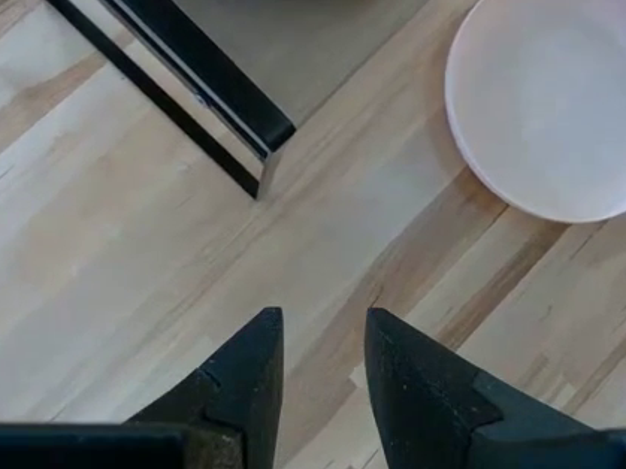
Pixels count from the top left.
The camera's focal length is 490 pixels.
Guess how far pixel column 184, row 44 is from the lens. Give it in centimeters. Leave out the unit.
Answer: 14.8
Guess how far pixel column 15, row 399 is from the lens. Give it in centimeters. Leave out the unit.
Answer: 29.1
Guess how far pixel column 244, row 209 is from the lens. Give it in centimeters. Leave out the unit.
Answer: 32.9
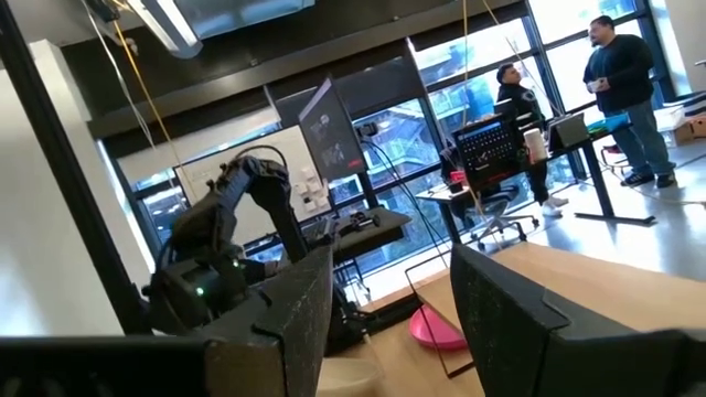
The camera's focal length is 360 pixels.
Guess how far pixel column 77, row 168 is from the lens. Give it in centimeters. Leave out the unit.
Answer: 65.4
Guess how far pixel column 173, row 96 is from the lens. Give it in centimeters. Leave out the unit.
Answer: 320.1
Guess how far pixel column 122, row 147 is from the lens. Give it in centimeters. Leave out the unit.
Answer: 320.9
